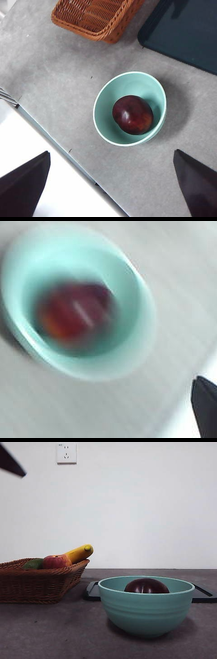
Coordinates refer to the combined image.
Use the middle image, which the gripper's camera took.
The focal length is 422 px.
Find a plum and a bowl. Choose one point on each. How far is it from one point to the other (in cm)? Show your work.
Plum: pixel (73, 313), depth: about 33.0 cm
Bowl: pixel (126, 344), depth: about 34.6 cm
Gap in the image plane: about 5.1 cm
Depth gap = 34.6 - 33.0 = 1.6 cm
Straight-line distance = sqrt(gap in the image plane^2 + depth gap^2) = sqrt(5.1^2 + 1.6^2) = 5.3 cm
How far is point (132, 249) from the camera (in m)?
0.443
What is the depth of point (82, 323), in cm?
33.4
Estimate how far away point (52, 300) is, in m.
0.341
